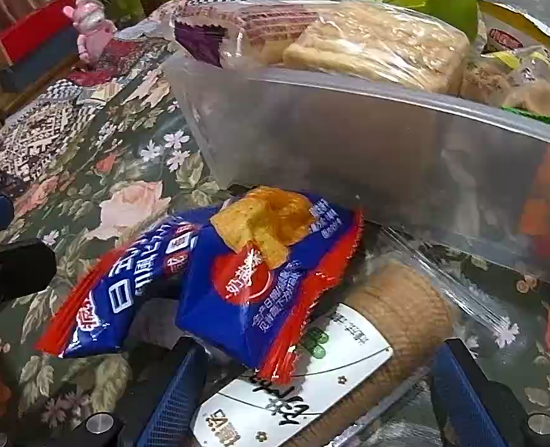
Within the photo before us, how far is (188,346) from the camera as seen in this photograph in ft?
0.34

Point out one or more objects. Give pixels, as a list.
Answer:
- clear plastic bin [393,159]

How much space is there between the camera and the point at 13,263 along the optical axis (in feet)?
0.35

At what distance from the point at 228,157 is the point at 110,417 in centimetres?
12.9

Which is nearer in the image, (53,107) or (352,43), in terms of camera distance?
(352,43)

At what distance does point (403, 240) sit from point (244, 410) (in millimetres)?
96

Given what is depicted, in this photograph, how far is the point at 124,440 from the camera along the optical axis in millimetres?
69

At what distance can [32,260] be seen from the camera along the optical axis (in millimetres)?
112

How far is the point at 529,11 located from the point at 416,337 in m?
0.20

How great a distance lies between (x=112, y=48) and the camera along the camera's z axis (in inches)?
35.69

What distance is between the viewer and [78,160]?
0.31 meters

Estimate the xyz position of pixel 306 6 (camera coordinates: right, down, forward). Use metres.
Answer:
(0.010, -0.082, 0.131)

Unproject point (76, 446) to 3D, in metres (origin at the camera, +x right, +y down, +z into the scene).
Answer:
(-0.044, 0.046, 0.066)

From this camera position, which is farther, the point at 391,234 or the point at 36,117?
the point at 36,117

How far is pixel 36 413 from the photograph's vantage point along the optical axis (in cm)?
13.4

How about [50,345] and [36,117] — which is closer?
[50,345]

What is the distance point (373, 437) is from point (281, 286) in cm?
5.9

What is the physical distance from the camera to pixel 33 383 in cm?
14.4
